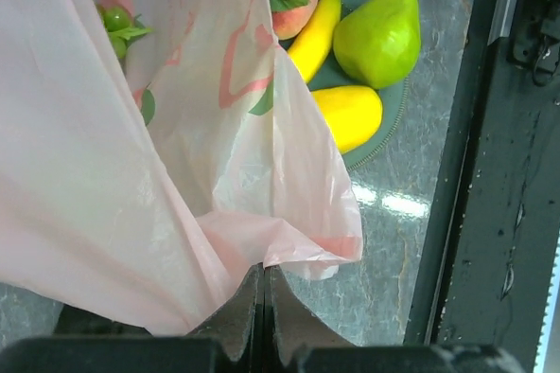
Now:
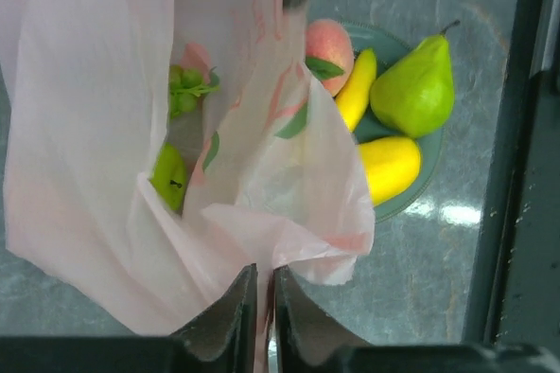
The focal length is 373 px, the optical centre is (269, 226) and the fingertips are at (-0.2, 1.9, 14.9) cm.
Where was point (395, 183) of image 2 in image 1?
[355, 136]
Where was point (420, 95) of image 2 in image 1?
[387, 36]
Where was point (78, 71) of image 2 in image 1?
out of view
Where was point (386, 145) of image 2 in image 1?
[348, 95]
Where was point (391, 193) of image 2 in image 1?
[350, 145]
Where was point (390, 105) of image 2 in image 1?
[354, 47]
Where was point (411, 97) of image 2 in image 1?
[378, 38]
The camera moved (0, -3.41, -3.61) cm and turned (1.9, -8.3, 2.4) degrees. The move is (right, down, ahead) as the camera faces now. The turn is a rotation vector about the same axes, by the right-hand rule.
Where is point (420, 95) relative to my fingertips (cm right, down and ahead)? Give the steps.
Same point in image 1: (387, 36)
Lens distortion: small
Without the rotation = (387, 36) rotated by (-1.9, 8.3, -2.4) degrees = (439, 35)
Shift in y = 35 − 95 = -60 px
Pixels from centre = 35 − 226 = -191 px
Depth = (focal length × move down − pixels from centre × move ahead) ÷ shift = (373 × (-3.41) − (-191) × (-3.61)) ÷ (-60) = (-1271.93 − 689.51) ÷ (-60) = -1961.44 ÷ (-60) = 32.7 cm
Right of the camera ≈ 13.4 cm
Down from the camera ≈ -11.7 cm
From the fingertips = (right, down, depth) − fingertips = (13.4, -11.7, 32.7) − (-0.2, 1.9, 14.9) = (13.6, -13.6, 17.8) cm
Between the fingers? no
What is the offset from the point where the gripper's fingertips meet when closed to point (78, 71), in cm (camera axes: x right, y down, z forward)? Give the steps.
Same point in image 1: out of view, so can't triangulate
Depth by eye ≈ 23.1 cm
Right of the camera ≈ -12.0 cm
Down from the camera ≈ -9.7 cm
From the fingertips = (right, down, depth) − fingertips = (-12.0, -9.7, 23.1) − (-0.2, 1.9, 14.9) = (-11.8, -11.6, 8.2) cm
Between the fingers? no
